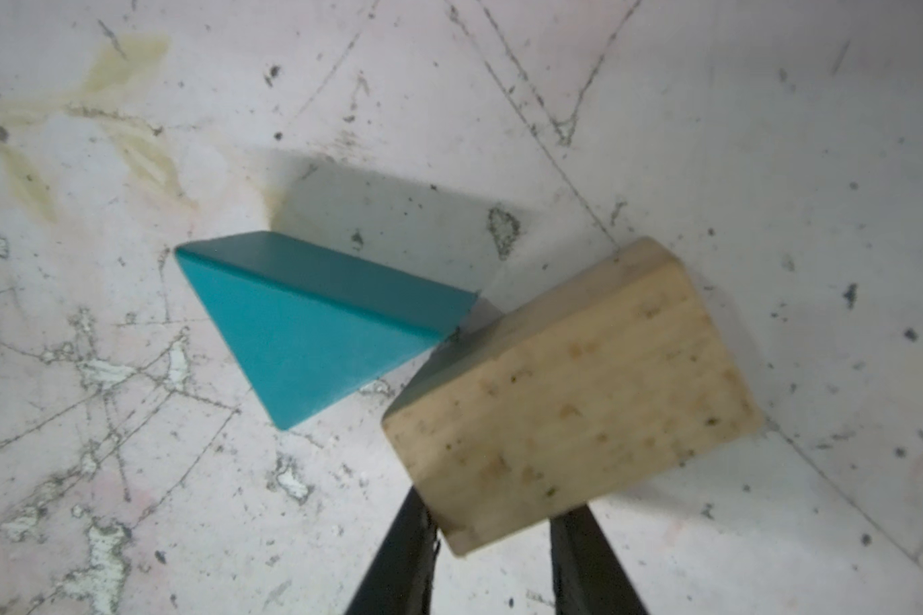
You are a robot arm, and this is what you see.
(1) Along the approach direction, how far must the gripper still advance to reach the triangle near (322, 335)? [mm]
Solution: Estimated 5 mm.
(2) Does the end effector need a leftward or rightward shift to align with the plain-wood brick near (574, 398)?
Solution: Right, judging by the image.
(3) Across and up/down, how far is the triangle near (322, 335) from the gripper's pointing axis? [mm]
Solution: Move 31 mm left and 37 mm up.
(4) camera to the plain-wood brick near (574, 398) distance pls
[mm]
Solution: I'd say 76 mm.
